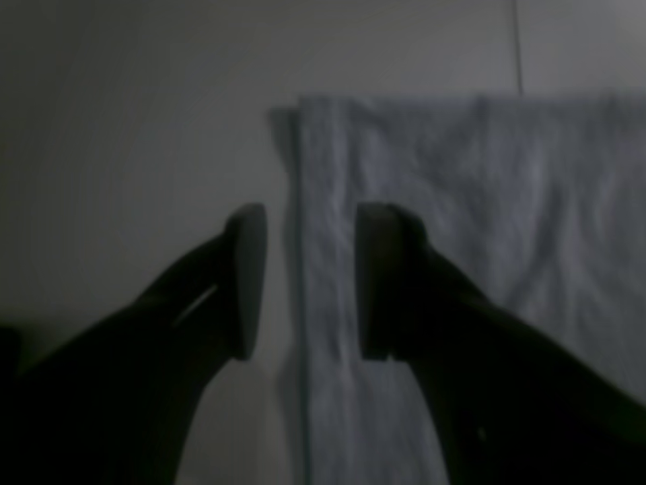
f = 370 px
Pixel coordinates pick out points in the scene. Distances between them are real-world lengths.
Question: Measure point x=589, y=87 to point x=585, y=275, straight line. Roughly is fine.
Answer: That's roughly 0.11 meters.

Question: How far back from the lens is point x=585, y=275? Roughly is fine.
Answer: About 0.19 meters.

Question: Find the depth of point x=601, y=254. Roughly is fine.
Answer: Around 0.19 meters.

